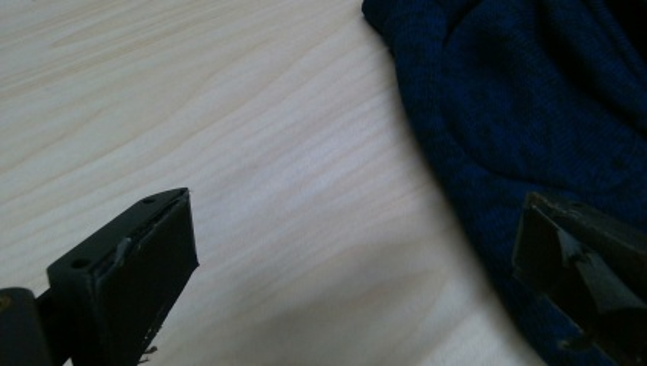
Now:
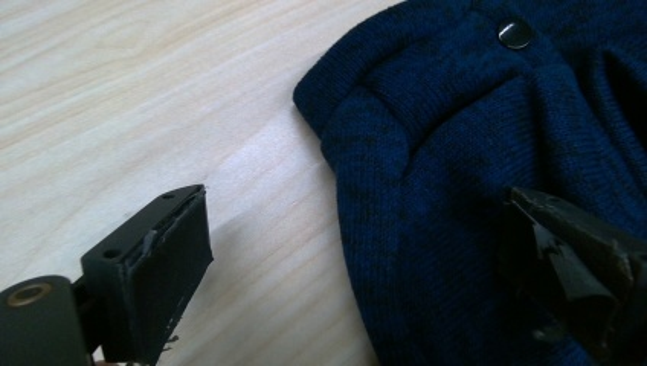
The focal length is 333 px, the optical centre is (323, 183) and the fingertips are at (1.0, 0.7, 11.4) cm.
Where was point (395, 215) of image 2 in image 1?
[443, 76]
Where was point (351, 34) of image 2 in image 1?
out of view
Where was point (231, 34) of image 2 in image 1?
out of view
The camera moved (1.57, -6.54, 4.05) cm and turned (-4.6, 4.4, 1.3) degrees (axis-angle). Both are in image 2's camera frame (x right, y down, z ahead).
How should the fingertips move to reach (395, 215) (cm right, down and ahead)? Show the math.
Match in image 1: (443, 76)
Lens distortion: small
Corrected for the turn = (443, 76) rotated by (4.6, -4.4, -1.3) degrees = (415, 46)
Parallax in y = 46 - 215 = -169 px
Pixels from centre = 46 - 183 = -137 px
Depth = (focal length * move down - pixels from centre * move ahead) / parallax = (333 * (-6.54) - (-137) * 4.05) / (-169) = (-2177.82 - (-554.85)) / (-169) = -1622.97 / (-169) = 9.6 cm
Right of the camera = (x - centre x) * depth / focal length = (395 - 323) * 9.6 / 333 = 2.1 cm
Down from the camera = (y - centre y) * depth / focal length = (215 - 183) * 9.6 / 333 = 0.9 cm
From the fingertips = (right, down, depth) - fingertips = (2.1, 0.9, 9.6) - (1.0, 0.7, 11.4) = (1.1, 0.2, -1.8) cm
Would closing now pinch that exact spot? yes
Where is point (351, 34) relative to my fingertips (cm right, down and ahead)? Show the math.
Match in image 1: out of view, so can't triangulate
Depth ~ 10.1 cm
Right of the camera = (x - centre x) * depth / focal length = (351 - 323) * 10.1 / 333 = 0.8 cm
Down from the camera = (y - centre y) * depth / focal length = (34 - 183) * 10.1 / 333 = -4.5 cm
From the fingertips = (right, down, depth) - fingertips = (0.8, -4.5, 10.1) - (1.0, 0.7, 11.4) = (-0.2, -5.2, -1.3) cm
Would closing now pinch that exact spot? no
